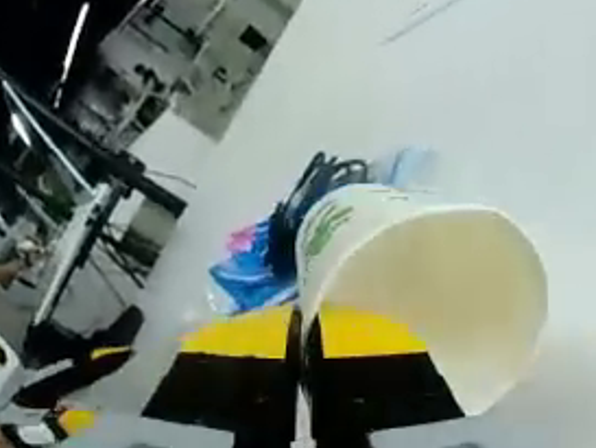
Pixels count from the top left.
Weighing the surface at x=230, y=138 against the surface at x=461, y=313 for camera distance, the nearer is the surface at x=461, y=313.
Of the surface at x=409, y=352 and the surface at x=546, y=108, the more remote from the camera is the surface at x=546, y=108.
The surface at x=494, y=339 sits 12.4 centimeters from the camera.
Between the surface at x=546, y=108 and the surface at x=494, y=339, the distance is 19.2 centimeters.
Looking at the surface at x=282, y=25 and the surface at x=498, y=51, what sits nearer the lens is the surface at x=498, y=51.
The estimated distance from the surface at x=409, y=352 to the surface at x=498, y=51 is 30.7 centimeters.
